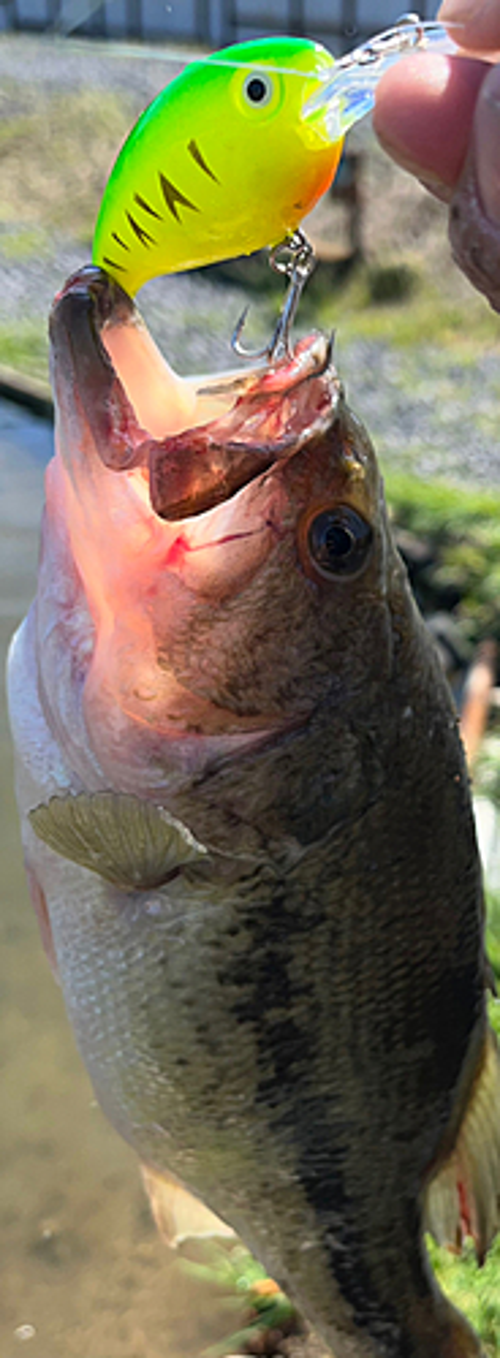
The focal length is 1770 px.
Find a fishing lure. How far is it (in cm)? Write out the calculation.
Location: (243, 158)
Edges: (110, 272), (414, 14)
Apparent size = sqrt((414 - 110)^2 + (272 - 14)^2) = 399 px
True size: about 7.0 cm
Depth = focal length * true size / apparent size = 1770 * 7.0 / 399 = 31.1 cm
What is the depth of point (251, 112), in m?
0.304
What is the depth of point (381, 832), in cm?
38.5
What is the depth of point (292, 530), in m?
0.358
